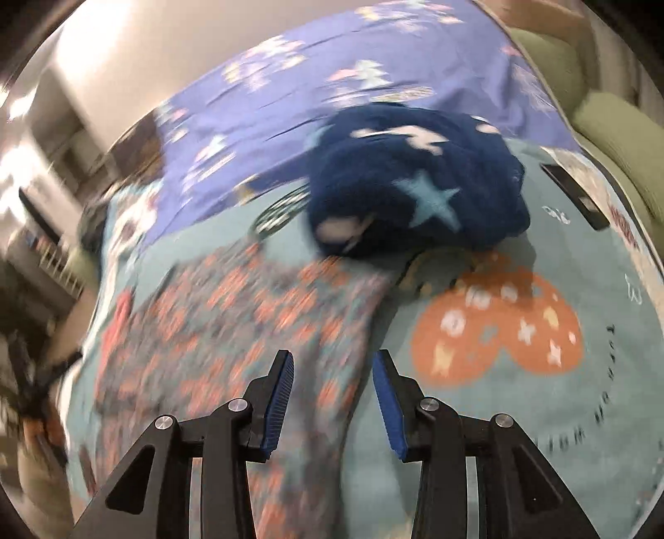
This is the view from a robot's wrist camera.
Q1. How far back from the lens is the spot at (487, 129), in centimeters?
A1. 17.7 cm

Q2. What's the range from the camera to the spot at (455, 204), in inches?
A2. 6.0 in

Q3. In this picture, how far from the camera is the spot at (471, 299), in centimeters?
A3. 17.4 cm

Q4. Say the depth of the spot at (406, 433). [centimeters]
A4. 6.8 cm

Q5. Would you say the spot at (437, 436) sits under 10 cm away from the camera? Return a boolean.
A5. True

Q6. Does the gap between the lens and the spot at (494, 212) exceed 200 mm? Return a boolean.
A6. False

